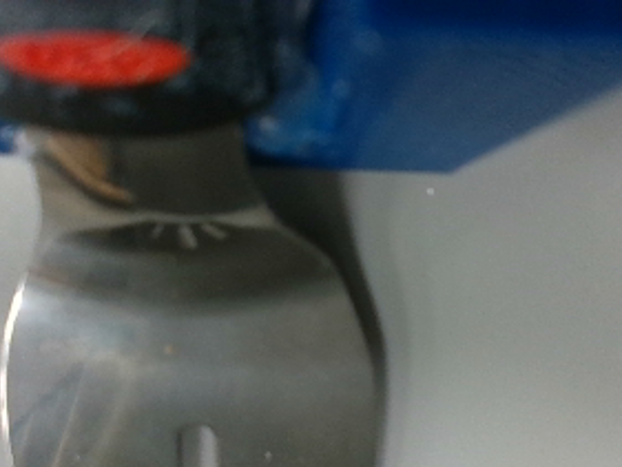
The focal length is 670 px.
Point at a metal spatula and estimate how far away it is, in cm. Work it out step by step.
Position in the image: (189, 375)
Opposite edges: (7, 329), (359, 329)
Apparent size = 359 - 7 = 352 px
Physical size ~ 3.8 cm
Distance from the camera = focal length * physical size / apparent size = 670 * 3.8 / 352 = 7.2 cm
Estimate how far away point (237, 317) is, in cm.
7.5
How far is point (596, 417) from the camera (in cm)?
8.7
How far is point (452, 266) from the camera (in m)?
0.079
